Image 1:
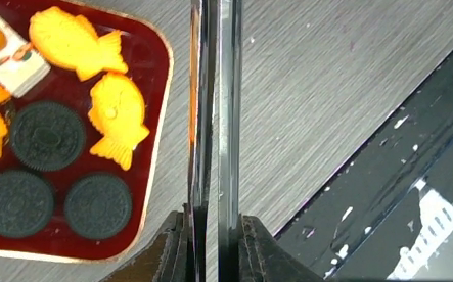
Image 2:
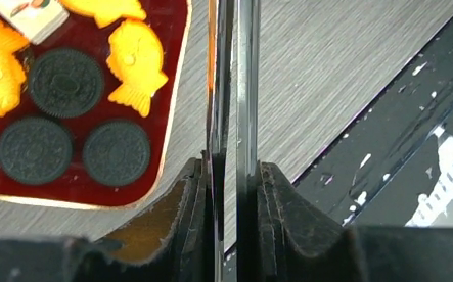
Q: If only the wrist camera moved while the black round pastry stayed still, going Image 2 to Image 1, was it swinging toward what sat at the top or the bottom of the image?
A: the top
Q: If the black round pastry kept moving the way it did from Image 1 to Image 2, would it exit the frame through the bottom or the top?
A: the top
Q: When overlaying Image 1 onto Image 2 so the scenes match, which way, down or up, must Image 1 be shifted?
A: up
